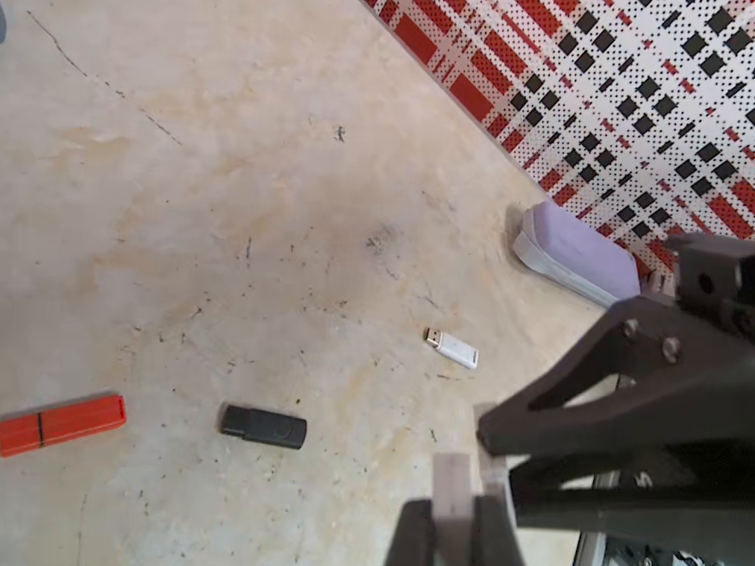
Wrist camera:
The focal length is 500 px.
With respect to the gripper's fingertips, which is farther: the black drive at 263,426 or the small white drive at 451,347?
Answer: The small white drive
Looking at the picture, is the orange drive at 60,423 to the right or to the left of the fingertips?
Answer: Left
Measured from the camera, is the small white drive at 451,347 farther or closer than the orange drive at 60,423?
Answer: Farther
